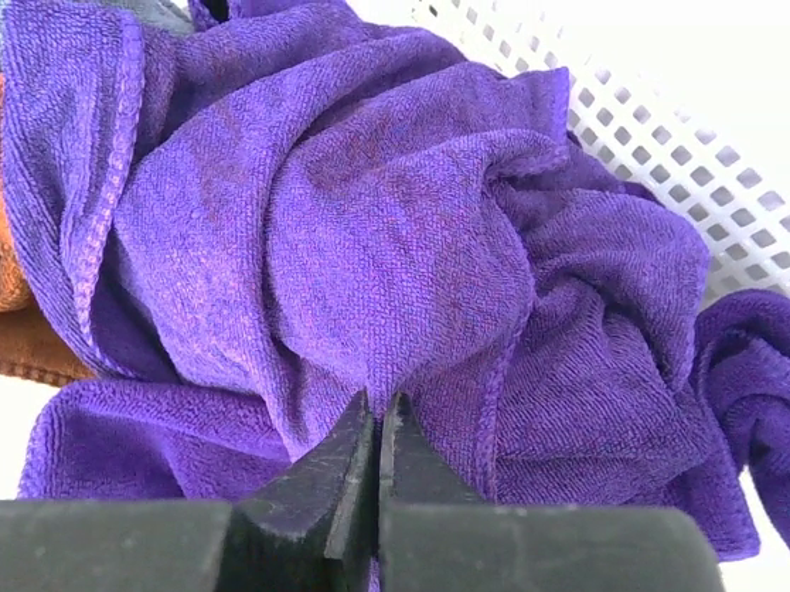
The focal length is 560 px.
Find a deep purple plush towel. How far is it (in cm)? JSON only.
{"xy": [285, 211], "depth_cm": 14.2}
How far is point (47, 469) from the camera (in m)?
0.168
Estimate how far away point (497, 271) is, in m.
0.143
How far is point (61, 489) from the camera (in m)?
0.171
